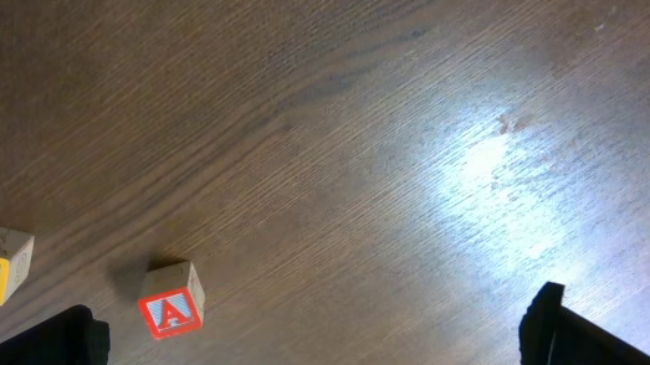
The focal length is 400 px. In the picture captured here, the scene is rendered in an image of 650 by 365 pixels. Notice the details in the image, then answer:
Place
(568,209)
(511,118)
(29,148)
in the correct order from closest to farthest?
(29,148)
(511,118)
(568,209)

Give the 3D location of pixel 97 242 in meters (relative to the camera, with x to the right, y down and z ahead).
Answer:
(-0.139, 0.037, 0.235)

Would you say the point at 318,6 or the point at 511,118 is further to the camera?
the point at 511,118

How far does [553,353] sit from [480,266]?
235 millimetres

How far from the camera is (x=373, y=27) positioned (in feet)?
0.76

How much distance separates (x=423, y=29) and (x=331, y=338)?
22.0 centimetres

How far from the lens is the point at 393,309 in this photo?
0.995ft

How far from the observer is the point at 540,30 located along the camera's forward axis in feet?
0.84

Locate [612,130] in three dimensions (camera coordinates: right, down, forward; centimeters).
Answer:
(19.9, -3.6, 29.5)

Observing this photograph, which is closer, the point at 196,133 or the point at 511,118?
the point at 196,133

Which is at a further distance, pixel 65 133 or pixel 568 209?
pixel 568 209

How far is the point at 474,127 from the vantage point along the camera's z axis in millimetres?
269

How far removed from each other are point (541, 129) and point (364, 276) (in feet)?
0.51

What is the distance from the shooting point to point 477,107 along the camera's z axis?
0.27 metres

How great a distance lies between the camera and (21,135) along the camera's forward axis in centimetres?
20.7

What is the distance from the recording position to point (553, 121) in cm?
28.1

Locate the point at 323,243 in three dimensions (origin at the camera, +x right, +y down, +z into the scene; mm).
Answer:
(-1, 41, 271)

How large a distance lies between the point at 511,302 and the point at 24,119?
0.36m

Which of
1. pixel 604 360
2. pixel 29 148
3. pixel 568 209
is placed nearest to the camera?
pixel 604 360

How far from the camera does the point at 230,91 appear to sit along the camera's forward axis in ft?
0.74

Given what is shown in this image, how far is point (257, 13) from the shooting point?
216mm

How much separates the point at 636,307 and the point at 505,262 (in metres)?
0.15

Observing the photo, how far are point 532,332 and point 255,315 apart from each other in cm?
21.7
